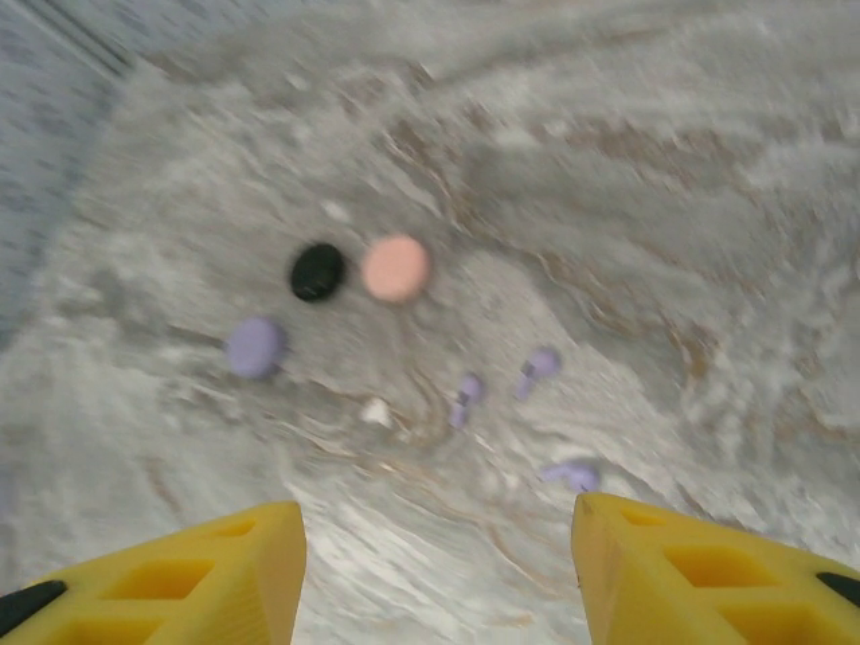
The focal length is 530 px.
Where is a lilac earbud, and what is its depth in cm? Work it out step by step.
Location: (544, 362)
Endpoints: (518, 384), (557, 353)
Size in pixels = sqrt((557 - 518)**2 + (384 - 353)**2) = 50 px
Physical size ~ 3.0 cm
Depth = focal length * physical size / size in pixels = 530 * 3.0 / 50 = 31.8 cm
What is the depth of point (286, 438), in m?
0.38
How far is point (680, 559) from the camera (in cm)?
7.1
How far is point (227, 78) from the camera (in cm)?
58.3
